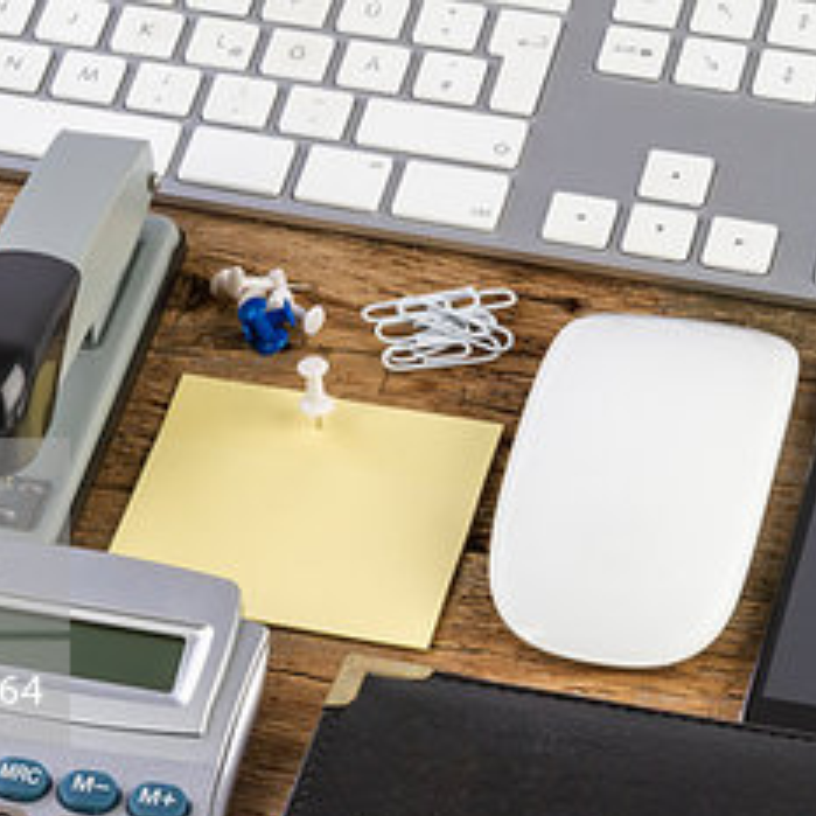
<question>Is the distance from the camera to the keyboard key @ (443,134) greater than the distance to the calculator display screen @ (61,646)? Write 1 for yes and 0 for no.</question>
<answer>1</answer>
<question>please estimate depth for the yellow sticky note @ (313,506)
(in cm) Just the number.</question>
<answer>81</answer>
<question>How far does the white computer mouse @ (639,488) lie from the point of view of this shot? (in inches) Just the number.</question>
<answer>31</answer>
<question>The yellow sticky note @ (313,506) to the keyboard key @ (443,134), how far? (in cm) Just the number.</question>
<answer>12</answer>
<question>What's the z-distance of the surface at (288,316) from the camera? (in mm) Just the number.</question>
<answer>850</answer>
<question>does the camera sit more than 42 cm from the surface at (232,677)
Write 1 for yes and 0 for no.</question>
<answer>1</answer>
